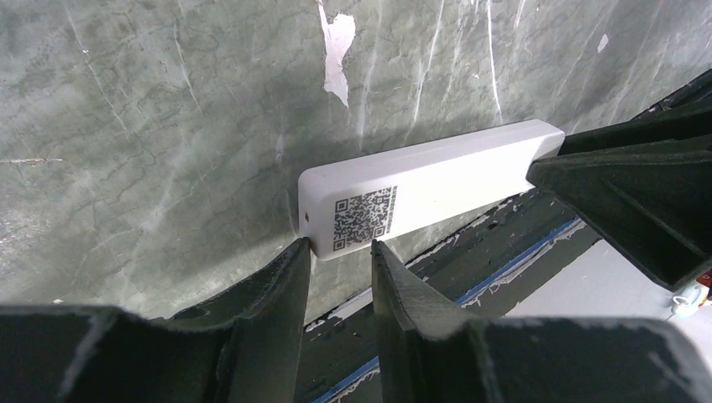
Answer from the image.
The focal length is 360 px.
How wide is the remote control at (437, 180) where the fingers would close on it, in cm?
3.8 cm
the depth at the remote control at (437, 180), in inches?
6.3 in
